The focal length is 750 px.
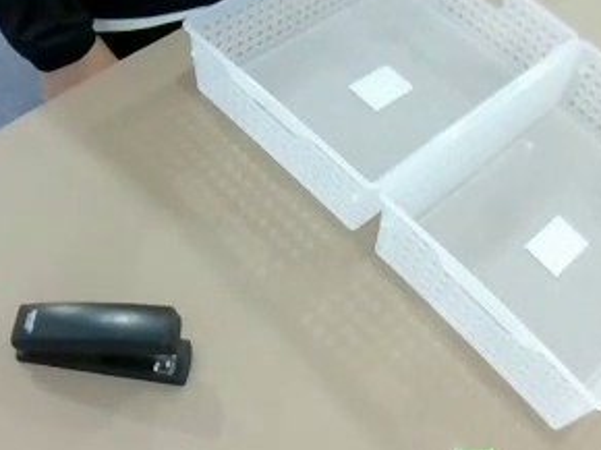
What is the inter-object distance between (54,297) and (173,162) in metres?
0.150

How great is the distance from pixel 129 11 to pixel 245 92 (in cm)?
27.2

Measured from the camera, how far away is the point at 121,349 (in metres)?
0.456

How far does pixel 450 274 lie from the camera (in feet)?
1.627

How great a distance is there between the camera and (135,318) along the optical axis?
45.6 centimetres

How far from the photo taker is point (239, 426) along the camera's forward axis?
48.8 centimetres

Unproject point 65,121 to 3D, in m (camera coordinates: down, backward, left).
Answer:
(-0.090, -0.612, 0.197)

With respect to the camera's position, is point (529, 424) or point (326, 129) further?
point (326, 129)

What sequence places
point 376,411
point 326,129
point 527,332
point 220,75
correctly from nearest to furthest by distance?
point 527,332 → point 376,411 → point 220,75 → point 326,129

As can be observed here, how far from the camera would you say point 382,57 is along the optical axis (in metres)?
0.698

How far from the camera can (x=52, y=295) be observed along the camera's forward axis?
0.521m

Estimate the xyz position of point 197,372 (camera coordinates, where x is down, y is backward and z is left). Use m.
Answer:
(0.101, -0.505, 0.069)

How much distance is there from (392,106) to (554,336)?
244 mm

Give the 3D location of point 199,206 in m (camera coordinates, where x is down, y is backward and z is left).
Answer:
(-0.015, -0.580, 0.077)

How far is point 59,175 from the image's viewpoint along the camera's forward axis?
22.84 inches

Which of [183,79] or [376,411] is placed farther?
[183,79]

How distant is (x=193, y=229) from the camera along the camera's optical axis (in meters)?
0.568

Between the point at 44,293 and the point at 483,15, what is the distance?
1.591 ft

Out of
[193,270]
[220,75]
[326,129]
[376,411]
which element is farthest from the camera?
[326,129]

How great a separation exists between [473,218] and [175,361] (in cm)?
27.1

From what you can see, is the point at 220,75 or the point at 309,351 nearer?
the point at 309,351

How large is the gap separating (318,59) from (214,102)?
0.368 feet

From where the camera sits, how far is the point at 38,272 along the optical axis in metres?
0.530
